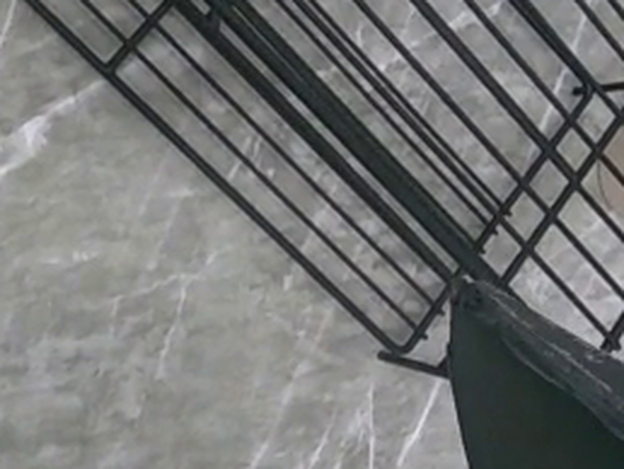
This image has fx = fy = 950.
Measure how far the spot at pixel column 509, row 131 and the spot at pixel column 112, row 421 are from each other.
A: 27.0 cm
B: 53.6 cm
A
the depth at the spot at pixel column 10, row 105?
A: 41.5 cm
B: 29.2 cm
A
i need the depth for the spot at pixel column 112, row 421
A: 44.6 cm
B: 95.2 cm
A
How much is the distance from the spot at pixel column 10, row 105 to the spot at pixel column 264, row 151?
A: 20.3 cm
B: 12.7 cm
B
Kindly provide the distance between the spot at pixel column 489, row 39 and the spot at pixel column 347, row 426.
A: 11.1 cm
B: 22.6 cm
B
What depth does the camera see the spot at pixel column 489, row 39 at?
A: 53.6 cm
B: 31.0 cm
A
How far away does the spot at pixel column 509, row 131 sit from the point where this was shot?
A: 119.2 cm
B: 54.4 cm
B
i need the depth for the spot at pixel column 572, row 218
A: 56.9 cm
B: 95.5 cm
C: 33.9 cm
A
